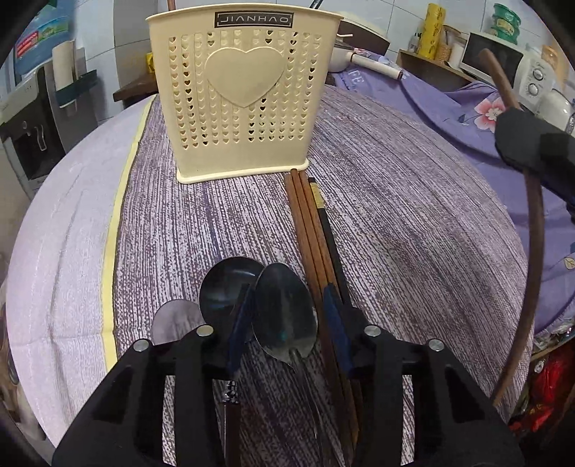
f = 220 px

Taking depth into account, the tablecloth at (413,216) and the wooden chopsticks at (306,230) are 5 in apart.
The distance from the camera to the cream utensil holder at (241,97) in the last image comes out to 6 in.
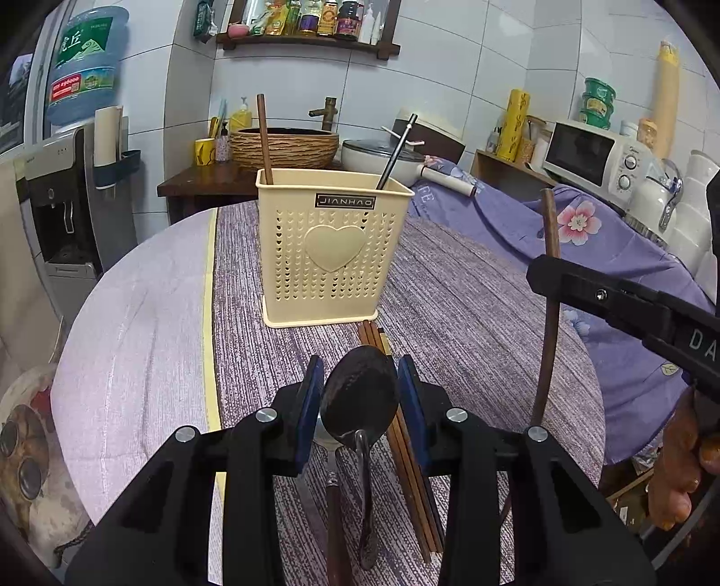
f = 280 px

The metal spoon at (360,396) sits 4 in from the camera.
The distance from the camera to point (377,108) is 40 in.
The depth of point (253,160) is 29 in.
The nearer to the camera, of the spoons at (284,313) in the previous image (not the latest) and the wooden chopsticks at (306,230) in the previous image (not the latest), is the spoons.
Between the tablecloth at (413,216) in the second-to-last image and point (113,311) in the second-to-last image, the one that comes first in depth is point (113,311) in the second-to-last image.
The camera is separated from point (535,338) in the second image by 14 in.
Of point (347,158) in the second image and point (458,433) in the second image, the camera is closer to point (458,433) in the second image.
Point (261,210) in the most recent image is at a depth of 8 in.
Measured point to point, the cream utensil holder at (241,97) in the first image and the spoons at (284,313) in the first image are 6 in apart.
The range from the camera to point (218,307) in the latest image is 12 in.
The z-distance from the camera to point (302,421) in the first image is 3 in.
